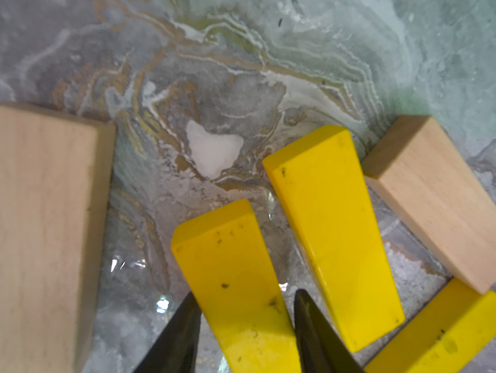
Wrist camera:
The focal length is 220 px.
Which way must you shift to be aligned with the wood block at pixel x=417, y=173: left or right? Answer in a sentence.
With respect to the fingers, the wood block at pixel x=417, y=173 is located on the right.
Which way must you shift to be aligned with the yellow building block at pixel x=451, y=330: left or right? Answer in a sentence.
With respect to the fingers, the yellow building block at pixel x=451, y=330 is located on the right.
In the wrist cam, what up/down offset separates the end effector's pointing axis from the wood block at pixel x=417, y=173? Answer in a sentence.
In the tool frame, the up-or-down offset from the tool line to the wood block at pixel x=417, y=173 is 2.0 inches up.
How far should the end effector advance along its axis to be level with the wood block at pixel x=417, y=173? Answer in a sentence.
The forward offset of the wood block at pixel x=417, y=173 from the gripper's fingertips along the tool axis is 0.5 inches.
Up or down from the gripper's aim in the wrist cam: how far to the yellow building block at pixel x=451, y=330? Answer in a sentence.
To bring the jaws onto the yellow building block at pixel x=451, y=330 vertically in the wrist view, the gripper should travel 1.0 inches down.
